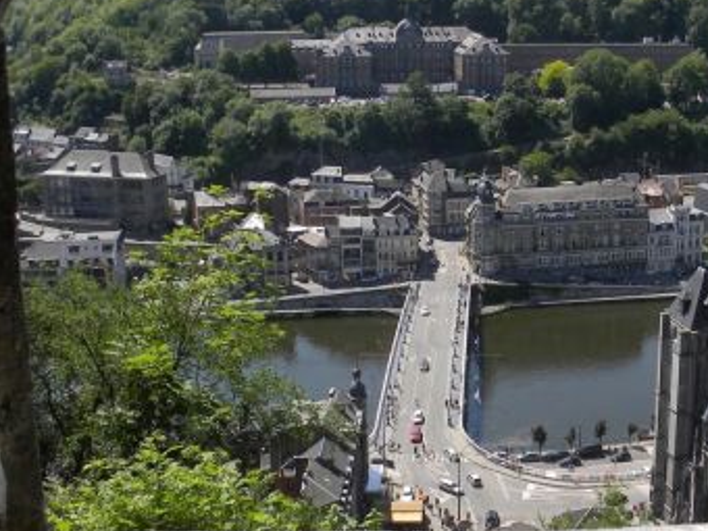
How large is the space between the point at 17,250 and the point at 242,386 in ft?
16.4

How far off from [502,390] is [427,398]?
4179mm

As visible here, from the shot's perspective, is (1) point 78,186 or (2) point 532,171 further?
(2) point 532,171

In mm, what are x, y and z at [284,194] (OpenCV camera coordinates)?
(-2785, -2864, 52611)

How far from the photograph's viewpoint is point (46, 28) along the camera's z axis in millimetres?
75809

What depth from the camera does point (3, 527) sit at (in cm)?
310

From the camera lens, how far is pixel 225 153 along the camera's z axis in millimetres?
60047

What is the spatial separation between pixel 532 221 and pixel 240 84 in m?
27.7

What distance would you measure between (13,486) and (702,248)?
46.4 metres

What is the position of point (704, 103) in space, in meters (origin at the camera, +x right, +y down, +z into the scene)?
(18.69, -8.68, 67.09)

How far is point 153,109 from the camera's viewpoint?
6284 centimetres

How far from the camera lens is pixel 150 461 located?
5959mm

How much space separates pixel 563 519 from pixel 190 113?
44.7 meters

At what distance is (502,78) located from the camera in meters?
74.5

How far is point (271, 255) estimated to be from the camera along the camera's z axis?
147ft

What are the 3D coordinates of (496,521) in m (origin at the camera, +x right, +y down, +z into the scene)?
(2.51, 4.51, 22.37)

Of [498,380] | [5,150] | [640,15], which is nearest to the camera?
[5,150]

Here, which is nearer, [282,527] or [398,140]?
[282,527]

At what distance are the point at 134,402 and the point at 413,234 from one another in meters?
40.8

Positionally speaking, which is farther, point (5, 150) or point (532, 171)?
point (532, 171)

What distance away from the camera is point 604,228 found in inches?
1865

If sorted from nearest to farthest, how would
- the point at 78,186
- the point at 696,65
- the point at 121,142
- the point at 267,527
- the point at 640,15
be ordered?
the point at 267,527 → the point at 78,186 → the point at 121,142 → the point at 696,65 → the point at 640,15

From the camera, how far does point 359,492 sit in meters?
19.3
